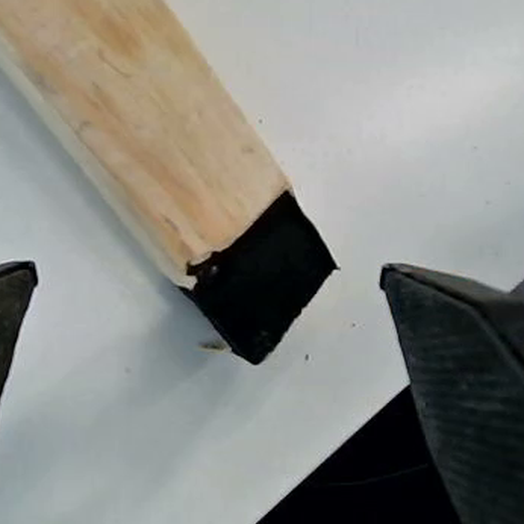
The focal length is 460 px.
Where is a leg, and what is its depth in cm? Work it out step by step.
Position in the image: (77, 61)
Edges: (32, 104), (163, 1)
Span in pixels = √((163 − 32)² + (104 − 1)²) = 167 px
Physical span ≈ 4.2 cm
Depth = focal length × physical span ÷ span in pixels = 460 × 4.2 ÷ 167 = 11.6 cm
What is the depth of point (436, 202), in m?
0.16
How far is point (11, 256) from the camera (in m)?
0.11
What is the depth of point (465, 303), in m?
0.07
